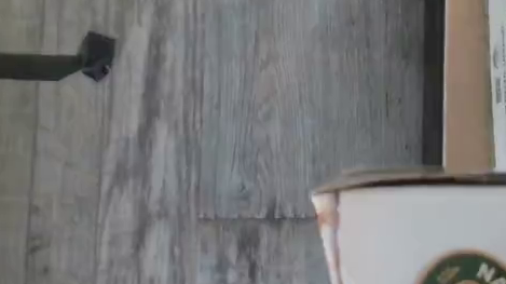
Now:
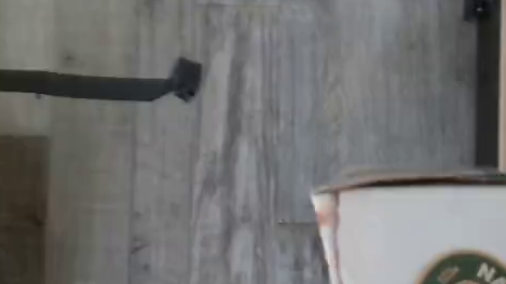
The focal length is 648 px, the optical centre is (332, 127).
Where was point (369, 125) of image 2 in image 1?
[305, 108]
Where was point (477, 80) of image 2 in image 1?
[426, 58]
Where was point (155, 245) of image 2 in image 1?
[57, 244]
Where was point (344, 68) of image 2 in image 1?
[278, 45]
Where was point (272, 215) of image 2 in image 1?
[193, 209]
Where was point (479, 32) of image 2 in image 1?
[427, 5]
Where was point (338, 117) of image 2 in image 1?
[270, 99]
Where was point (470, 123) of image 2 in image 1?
[419, 107]
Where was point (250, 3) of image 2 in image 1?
out of view
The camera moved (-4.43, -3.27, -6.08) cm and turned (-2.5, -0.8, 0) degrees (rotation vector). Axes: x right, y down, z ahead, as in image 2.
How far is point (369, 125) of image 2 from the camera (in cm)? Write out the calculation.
Match in image 1: (305, 108)
Lens distortion: small
Corrected for the turn = (305, 108) rotated by (2.5, 0.8, 0) degrees = (314, 80)
Parallax in x = 314 - 369 = -55 px
Pixels from centre = 314 - 332 = -18 px
Depth = (focal length · move right - pixels from centre · move ahead) / parallax = (648 · (-4.43) - (-18) · (-6.08)) / (-55) = (-2870.64 - 109.44) / (-55) = -2980.08 / (-55) = 54.2 cm
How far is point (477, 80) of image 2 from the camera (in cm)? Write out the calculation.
Match in image 1: (426, 58)
Lens distortion: small
Corrected for the turn = (426, 58) rotated by (2.5, 0.8, 0) degrees = (436, 29)
Parallax in y = 29 - 80 = -51 px
Pixels from centre = 29 - 127 = -98 px
Depth = (focal length · move down - pixels from centre · move ahead) / parallax = (648 · (-3.27) - (-98) · (-6.08)) / (-51) = (-2118.96 - 595.84) / (-51) = -2714.8 / (-51) = 53.2 cm
